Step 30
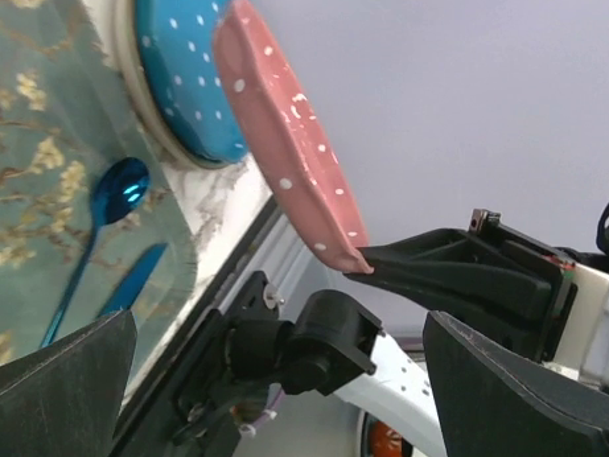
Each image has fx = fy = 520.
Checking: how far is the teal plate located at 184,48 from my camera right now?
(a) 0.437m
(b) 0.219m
(a) 0.437m

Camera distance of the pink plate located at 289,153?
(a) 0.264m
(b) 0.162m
(a) 0.264m

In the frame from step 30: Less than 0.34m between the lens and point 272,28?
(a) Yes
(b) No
(b) No

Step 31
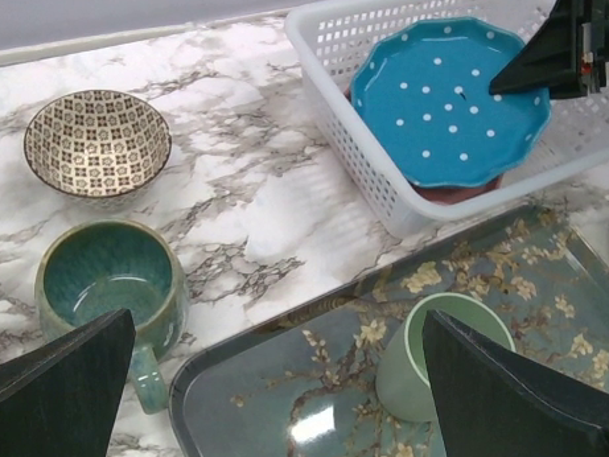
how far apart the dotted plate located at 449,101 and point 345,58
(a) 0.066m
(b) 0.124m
(b) 0.124m

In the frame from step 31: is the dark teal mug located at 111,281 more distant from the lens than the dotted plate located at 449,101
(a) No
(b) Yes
(a) No

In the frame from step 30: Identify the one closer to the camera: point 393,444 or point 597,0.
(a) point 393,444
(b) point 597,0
(b) point 597,0

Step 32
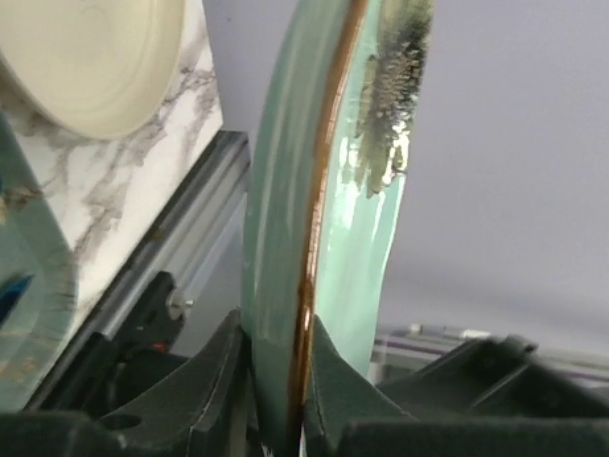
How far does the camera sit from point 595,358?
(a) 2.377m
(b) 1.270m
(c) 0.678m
(c) 0.678m

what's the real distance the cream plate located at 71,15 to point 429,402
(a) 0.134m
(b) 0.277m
(b) 0.277m

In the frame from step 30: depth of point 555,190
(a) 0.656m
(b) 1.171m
(a) 0.656m

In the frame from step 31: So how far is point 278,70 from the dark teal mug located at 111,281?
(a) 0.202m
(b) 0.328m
(b) 0.328m

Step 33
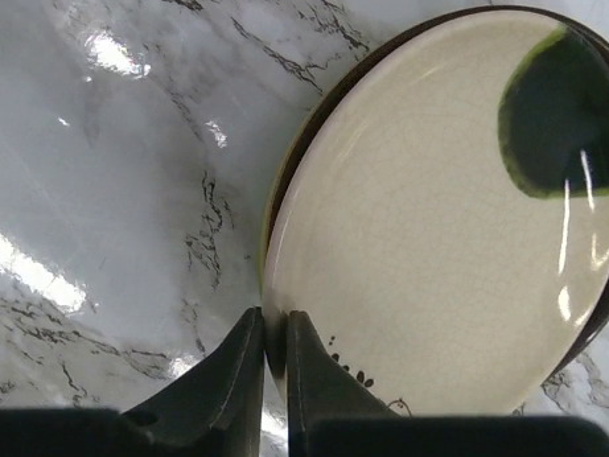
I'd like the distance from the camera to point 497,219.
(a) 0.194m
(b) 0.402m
(a) 0.194m

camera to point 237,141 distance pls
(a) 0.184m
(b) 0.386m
(a) 0.184m

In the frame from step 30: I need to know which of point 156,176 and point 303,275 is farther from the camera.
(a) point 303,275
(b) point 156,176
(a) point 303,275

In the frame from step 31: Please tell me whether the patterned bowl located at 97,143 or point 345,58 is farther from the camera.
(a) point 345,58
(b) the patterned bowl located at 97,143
(a) point 345,58

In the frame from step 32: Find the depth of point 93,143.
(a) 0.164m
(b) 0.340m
(b) 0.340m

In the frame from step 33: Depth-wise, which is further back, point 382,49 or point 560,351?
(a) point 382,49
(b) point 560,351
(b) point 560,351

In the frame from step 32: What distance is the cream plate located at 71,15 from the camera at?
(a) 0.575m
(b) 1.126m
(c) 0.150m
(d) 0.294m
(d) 0.294m

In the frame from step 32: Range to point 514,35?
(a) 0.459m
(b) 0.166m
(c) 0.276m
(a) 0.459m

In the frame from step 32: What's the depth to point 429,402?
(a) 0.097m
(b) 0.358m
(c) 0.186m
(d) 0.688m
(c) 0.186m

